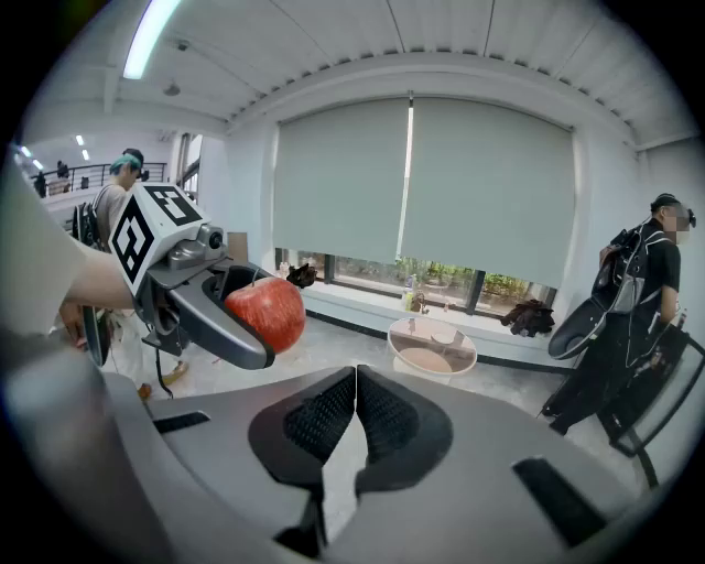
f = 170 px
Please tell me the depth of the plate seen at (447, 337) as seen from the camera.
1.1 m

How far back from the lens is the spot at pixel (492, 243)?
1.4 m

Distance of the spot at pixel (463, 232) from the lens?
1.5 m

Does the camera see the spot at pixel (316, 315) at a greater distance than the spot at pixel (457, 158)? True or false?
True

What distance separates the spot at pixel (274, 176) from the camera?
2.1 m

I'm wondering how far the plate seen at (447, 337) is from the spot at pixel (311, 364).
1.2 m

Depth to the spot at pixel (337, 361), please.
1.5 m

